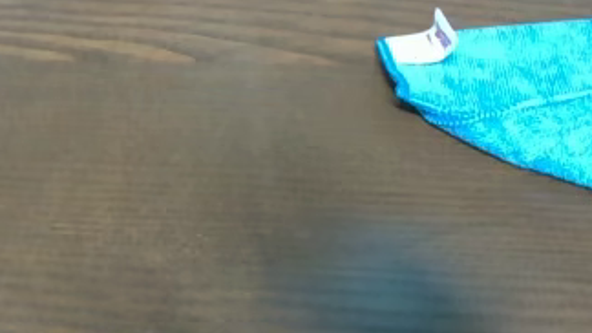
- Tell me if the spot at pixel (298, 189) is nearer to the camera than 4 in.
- no
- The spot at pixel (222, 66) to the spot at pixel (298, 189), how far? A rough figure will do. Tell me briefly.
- Approximately 3 in.
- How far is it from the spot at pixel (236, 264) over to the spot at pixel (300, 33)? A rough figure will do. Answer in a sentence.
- The distance is about 6 in.
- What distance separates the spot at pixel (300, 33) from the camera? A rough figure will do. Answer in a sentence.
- The camera is 13 in from the spot at pixel (300, 33).
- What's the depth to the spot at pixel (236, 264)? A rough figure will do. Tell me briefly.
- Depth: 9 in.
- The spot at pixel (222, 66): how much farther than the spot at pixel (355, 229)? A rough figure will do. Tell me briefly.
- 2 in.
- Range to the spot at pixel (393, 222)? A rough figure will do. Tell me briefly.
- 10 in, roughly.
